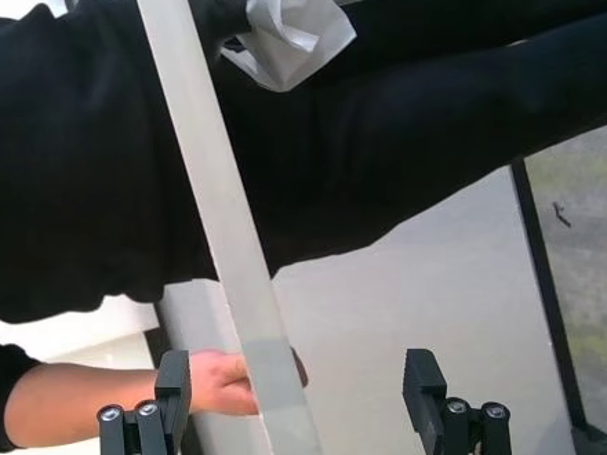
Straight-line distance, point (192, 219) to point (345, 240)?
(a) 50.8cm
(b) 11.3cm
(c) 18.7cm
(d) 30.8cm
(c)

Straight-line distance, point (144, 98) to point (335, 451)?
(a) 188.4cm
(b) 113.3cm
(b)

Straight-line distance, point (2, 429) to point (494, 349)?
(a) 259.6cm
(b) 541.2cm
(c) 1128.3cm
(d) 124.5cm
(d)

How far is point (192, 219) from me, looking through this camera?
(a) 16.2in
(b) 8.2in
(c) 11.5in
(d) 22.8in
(d)

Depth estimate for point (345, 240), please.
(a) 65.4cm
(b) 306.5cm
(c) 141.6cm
(a)

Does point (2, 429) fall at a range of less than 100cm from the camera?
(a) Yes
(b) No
(a)

